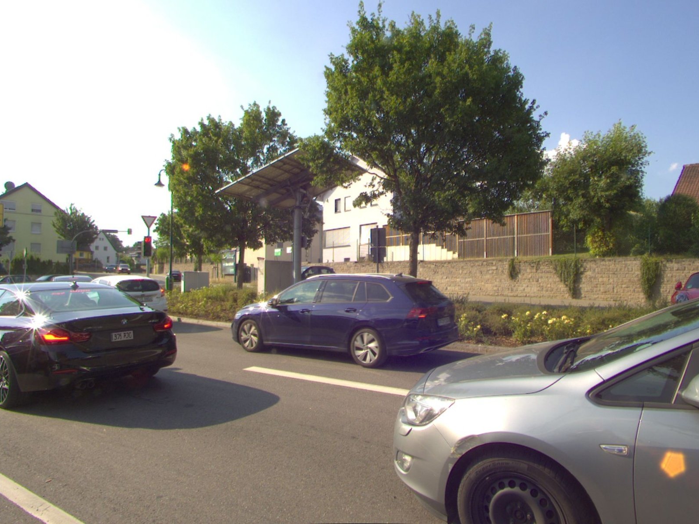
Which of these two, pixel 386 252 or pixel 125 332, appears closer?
pixel 125 332

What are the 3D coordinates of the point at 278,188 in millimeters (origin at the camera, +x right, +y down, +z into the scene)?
(-2491, -2479, 15174)

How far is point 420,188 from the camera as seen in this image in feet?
35.9

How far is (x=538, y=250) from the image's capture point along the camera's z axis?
80.3ft

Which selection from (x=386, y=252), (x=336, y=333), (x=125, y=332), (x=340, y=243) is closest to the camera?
(x=125, y=332)

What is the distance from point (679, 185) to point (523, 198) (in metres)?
33.9

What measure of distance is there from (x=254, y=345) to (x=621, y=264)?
18.0 metres

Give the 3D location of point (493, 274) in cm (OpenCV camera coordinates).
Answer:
(816, 67, 2417)

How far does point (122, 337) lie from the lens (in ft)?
17.0

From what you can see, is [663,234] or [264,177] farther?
[663,234]

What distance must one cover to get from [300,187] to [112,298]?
33.3ft

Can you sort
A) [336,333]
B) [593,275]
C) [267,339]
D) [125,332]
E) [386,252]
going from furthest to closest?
[593,275] > [386,252] > [267,339] > [336,333] > [125,332]

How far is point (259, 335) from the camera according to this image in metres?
8.17

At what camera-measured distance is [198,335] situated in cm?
1063

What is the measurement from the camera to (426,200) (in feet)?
36.1

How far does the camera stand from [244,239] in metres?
19.1

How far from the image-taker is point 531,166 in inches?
363

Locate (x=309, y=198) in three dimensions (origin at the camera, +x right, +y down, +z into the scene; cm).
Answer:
(-159, -245, 1721)

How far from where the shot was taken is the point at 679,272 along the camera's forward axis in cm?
1757

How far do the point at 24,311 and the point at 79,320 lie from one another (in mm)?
809

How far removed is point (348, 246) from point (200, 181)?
25.5 metres

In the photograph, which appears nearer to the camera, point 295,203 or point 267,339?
point 267,339

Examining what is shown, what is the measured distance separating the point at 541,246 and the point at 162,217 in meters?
24.9
